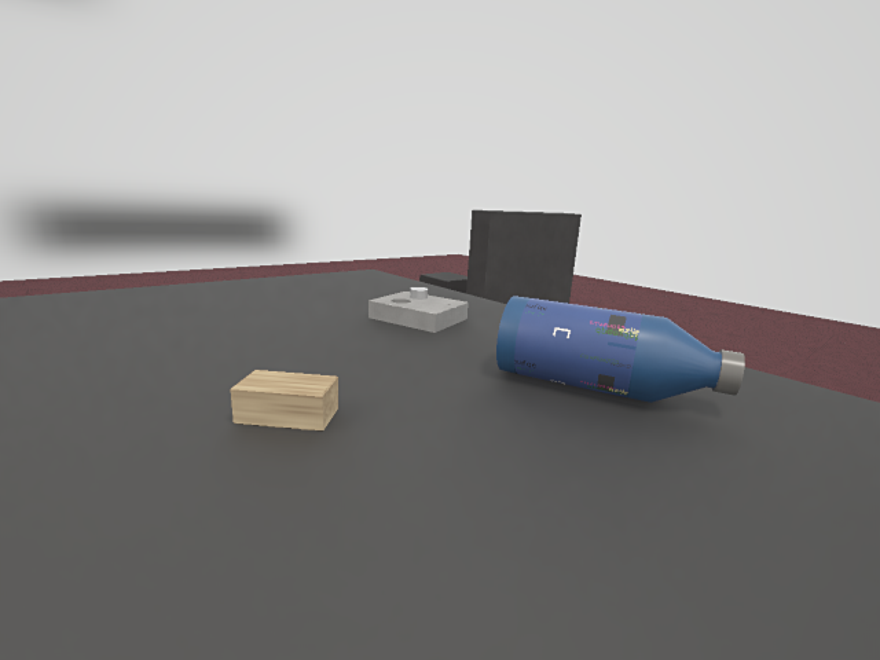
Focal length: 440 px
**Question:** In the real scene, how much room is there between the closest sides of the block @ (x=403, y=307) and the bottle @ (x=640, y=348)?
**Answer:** around 0.10 m

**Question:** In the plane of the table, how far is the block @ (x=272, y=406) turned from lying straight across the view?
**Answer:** around 5°

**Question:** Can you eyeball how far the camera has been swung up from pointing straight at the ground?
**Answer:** around 73°

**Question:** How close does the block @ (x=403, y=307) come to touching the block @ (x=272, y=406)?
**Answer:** around 0.20 m

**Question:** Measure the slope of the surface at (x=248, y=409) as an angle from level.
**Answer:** around 90°

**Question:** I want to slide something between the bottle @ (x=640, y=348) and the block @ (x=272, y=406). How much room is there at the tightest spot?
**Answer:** around 0.13 m

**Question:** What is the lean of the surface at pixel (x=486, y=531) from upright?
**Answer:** around 90°

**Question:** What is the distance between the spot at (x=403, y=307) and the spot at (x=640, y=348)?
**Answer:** around 0.26 m

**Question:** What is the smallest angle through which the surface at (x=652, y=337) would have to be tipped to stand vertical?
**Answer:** around 45°

